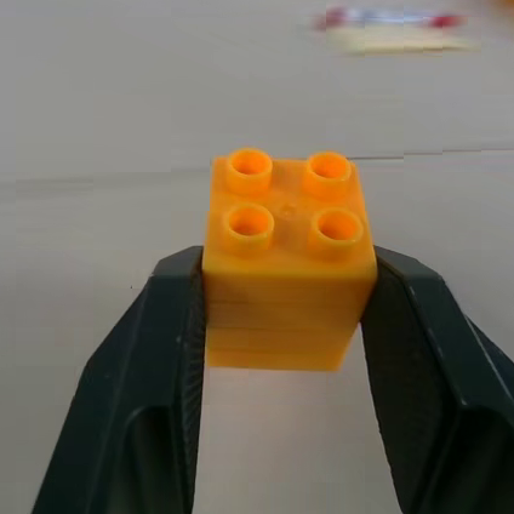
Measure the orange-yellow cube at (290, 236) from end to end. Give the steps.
Actual size ≈ 4.5 cm
Endpoints: (286, 370), (293, 160)
Apparent size = √((293 − 286)² + (370 − 160)²) = 210 px
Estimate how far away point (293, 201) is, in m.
0.096
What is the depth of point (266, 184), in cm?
9.6
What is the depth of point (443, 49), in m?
0.396
